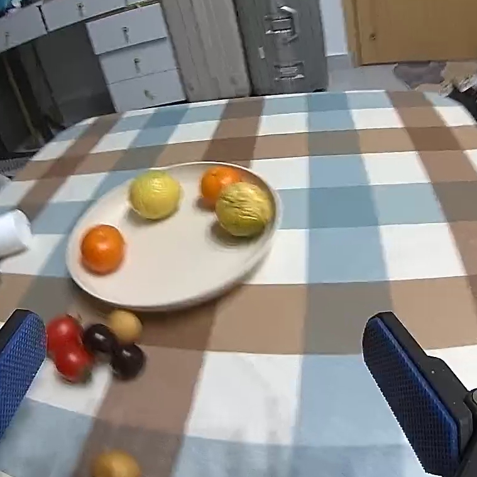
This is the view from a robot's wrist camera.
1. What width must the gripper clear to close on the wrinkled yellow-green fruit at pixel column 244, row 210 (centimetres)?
4.7
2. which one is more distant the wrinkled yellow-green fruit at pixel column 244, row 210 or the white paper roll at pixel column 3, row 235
white paper roll
